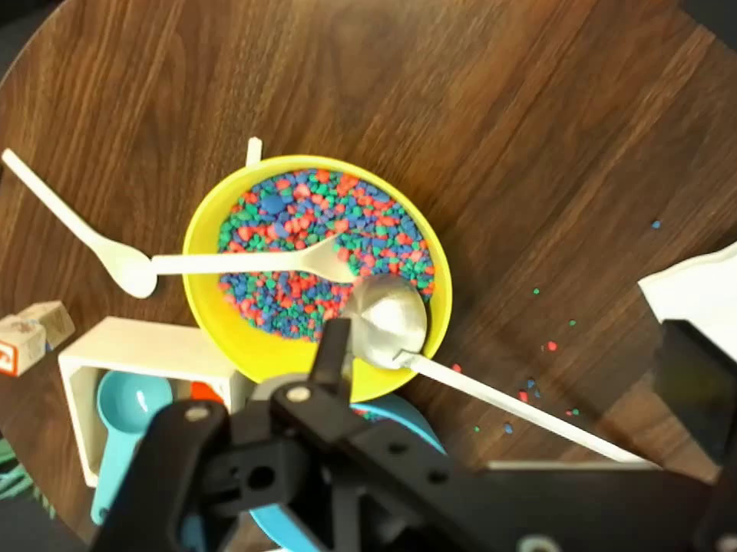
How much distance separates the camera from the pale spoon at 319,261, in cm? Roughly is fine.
39cm
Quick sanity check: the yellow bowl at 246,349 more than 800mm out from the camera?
no
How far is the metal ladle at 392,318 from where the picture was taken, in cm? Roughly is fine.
36cm
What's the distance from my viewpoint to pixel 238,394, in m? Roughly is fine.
0.43m
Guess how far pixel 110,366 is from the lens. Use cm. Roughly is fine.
43cm
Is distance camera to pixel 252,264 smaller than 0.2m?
no
